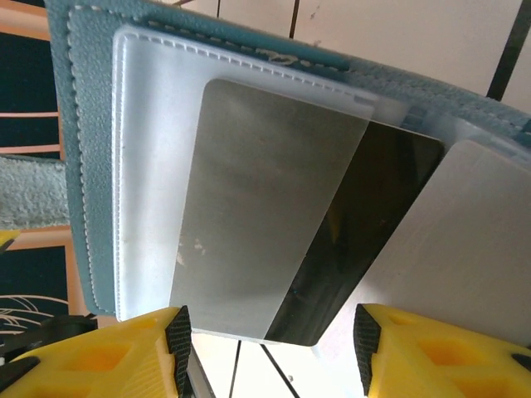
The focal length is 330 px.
If a grasp were aimed at the exact centre of this view, on which side of the gripper would the dark strip near column 504, row 70 be, right or left?
Answer:
right
If sunlight bounced off a mirror at the dark grey card near column 274, row 153 and landed on the dark strip near column 504, row 70, which way in the frame would the reflected light travel, right or left?
Answer:
right
